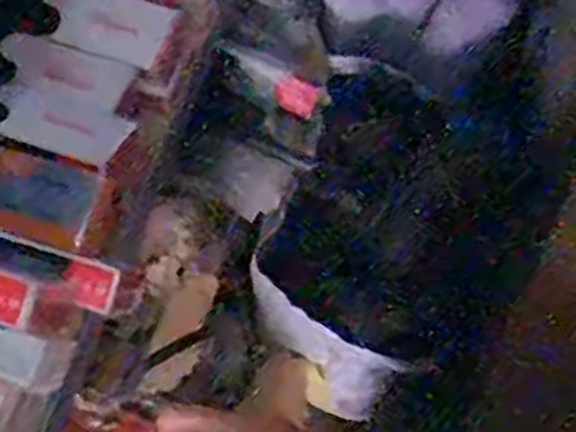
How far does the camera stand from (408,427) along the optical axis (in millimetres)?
771

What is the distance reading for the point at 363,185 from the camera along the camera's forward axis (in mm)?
817

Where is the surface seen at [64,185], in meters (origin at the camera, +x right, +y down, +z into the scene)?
(-0.125, -0.017, 0.452)

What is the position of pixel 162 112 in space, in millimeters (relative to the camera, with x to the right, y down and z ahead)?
(-84, -70, 543)

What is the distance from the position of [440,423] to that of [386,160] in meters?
0.26

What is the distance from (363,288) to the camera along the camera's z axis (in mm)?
805

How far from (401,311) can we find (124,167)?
364 mm

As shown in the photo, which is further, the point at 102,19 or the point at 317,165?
the point at 317,165

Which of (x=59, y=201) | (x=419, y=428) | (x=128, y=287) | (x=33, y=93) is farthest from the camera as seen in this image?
(x=419, y=428)

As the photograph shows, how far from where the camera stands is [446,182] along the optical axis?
78.5 cm

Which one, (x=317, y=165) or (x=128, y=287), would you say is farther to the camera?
(x=317, y=165)

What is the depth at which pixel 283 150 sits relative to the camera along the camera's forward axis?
825 millimetres

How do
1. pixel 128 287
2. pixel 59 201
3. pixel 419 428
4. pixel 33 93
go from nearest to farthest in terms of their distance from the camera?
pixel 59 201, pixel 33 93, pixel 128 287, pixel 419 428

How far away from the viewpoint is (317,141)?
33.09 inches

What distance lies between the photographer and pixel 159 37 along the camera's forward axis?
1.758ft

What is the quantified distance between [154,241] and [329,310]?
0.657 ft

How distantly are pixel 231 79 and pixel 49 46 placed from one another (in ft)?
1.02

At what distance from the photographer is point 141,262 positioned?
69.1cm

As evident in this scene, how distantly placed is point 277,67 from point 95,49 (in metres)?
0.34

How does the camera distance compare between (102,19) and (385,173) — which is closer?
(102,19)

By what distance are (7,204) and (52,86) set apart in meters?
0.09

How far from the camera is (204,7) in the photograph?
0.58 meters

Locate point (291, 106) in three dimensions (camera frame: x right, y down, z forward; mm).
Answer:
(4, -114, 841)
